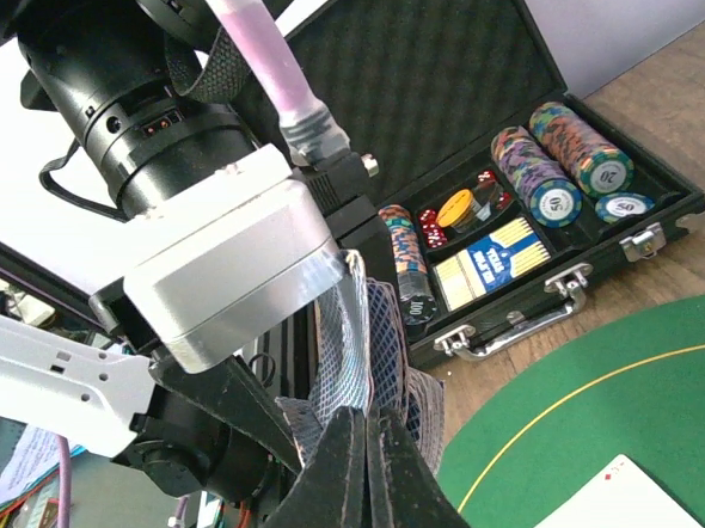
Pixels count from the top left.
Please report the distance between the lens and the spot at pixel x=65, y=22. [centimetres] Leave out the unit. 16.4
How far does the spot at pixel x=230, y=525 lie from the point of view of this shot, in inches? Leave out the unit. 16.3
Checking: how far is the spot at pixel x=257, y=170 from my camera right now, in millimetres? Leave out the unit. 103
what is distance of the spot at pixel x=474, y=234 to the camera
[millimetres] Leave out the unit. 445
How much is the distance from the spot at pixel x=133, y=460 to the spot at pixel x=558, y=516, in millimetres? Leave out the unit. 303
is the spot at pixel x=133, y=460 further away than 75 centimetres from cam No.
